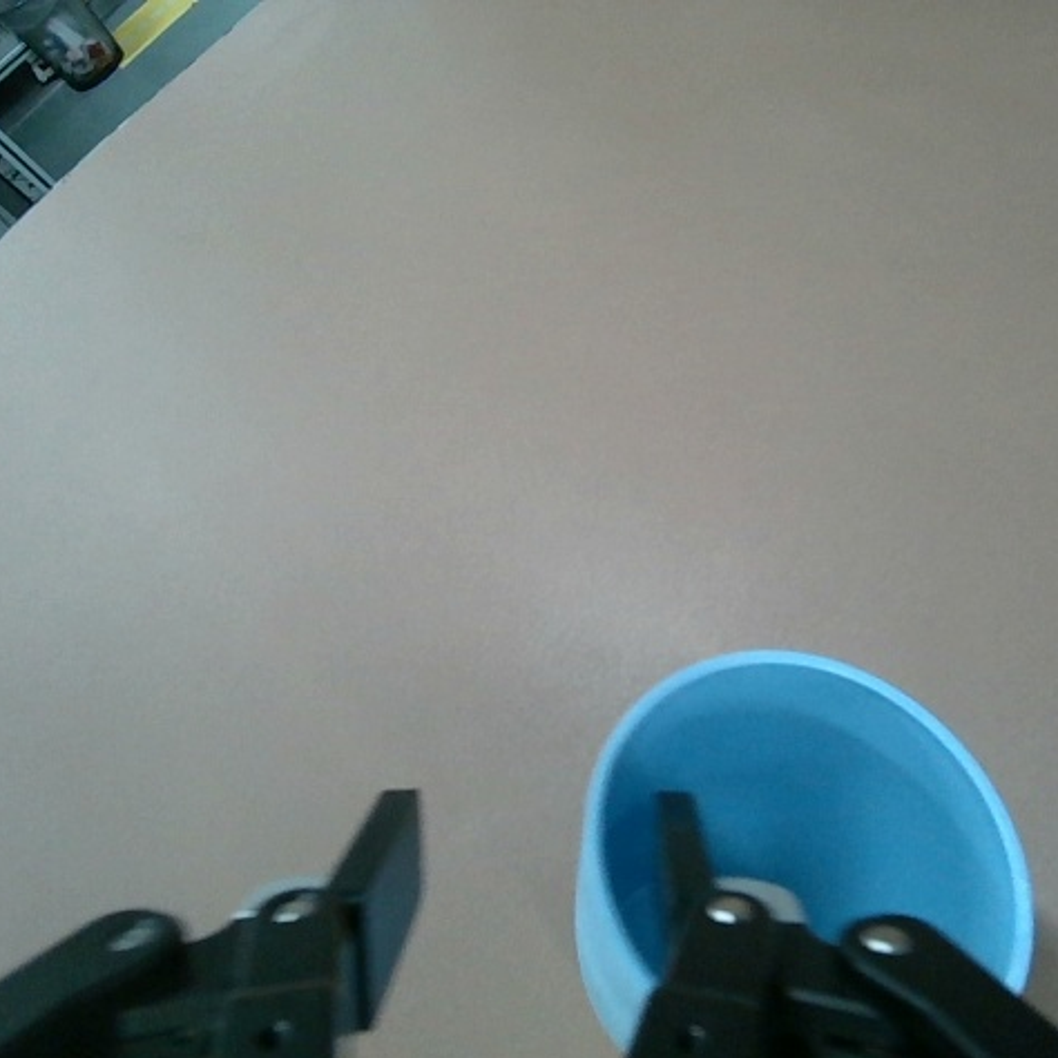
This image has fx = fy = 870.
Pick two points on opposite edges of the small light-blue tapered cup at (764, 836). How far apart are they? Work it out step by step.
True size ≈ 7.5 cm
Endpoints: (581, 862), (1004, 804)
Size in the image = sqrt((1004 - 581)^2 + (862 - 804)^2) = 427 px
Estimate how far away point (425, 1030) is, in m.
0.256
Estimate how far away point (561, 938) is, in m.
0.256
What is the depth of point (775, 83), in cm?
40.8
